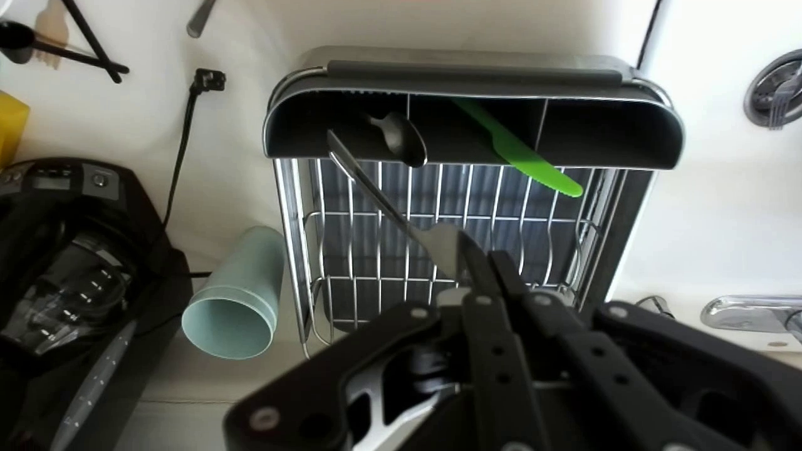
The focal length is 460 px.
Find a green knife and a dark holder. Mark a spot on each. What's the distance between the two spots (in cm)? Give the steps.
Green knife: pixel (527, 160), depth: about 33.7 cm
Dark holder: pixel (469, 77), depth: about 32.3 cm
Difference across the image: about 7.1 cm
Depth difference = 33.7 - 32.3 = 1.4 cm
Straight-line distance = sqrt(difference across the image^2 + depth difference^2) = sqrt(7.1^2 + 1.4^2) = 7.2 cm
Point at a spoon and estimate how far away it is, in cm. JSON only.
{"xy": [405, 139], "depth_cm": 32.8}
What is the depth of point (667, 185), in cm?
52.1
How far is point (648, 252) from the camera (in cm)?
57.3
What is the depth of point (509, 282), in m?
0.141
